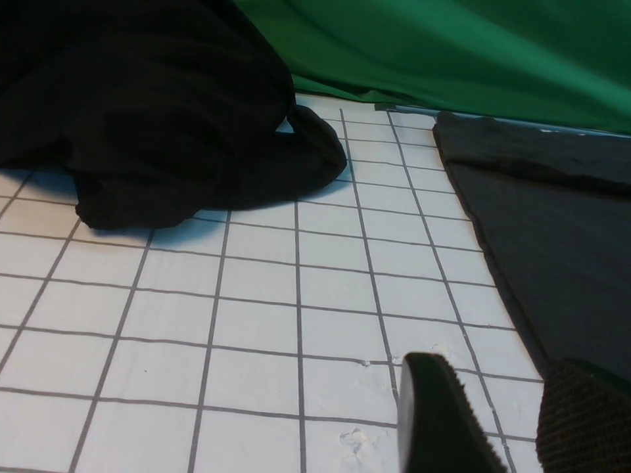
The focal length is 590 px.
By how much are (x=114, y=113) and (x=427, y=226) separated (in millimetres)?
229

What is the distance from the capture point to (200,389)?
0.275 meters

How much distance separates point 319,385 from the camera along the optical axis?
0.290 m

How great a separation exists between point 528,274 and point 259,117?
21.5 cm

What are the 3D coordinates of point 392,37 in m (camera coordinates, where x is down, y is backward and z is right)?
(-0.194, -0.588, 0.075)

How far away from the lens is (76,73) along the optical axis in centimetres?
38.9

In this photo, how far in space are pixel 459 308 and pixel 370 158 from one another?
0.193 meters

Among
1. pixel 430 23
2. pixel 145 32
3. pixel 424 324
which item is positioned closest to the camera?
pixel 424 324

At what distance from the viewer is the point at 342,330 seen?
327 mm

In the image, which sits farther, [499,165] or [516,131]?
[516,131]

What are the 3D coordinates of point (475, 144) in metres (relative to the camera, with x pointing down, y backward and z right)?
(-0.082, -0.544, 0.143)

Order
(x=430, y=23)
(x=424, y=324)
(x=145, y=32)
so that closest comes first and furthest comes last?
(x=424, y=324)
(x=145, y=32)
(x=430, y=23)

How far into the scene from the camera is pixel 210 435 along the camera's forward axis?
0.835ft

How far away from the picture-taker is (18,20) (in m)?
0.448

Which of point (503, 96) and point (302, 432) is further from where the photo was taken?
point (503, 96)

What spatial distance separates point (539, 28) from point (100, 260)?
1.566ft

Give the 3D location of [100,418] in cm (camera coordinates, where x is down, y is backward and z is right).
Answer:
(7.9, -25.2, -9.3)

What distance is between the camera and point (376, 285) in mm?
366

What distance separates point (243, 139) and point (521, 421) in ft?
0.806

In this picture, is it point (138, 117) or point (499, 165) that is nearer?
point (138, 117)

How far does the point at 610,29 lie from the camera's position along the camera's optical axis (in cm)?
59.7

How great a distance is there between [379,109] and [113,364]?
0.419 m

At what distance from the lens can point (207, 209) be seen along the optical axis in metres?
0.406
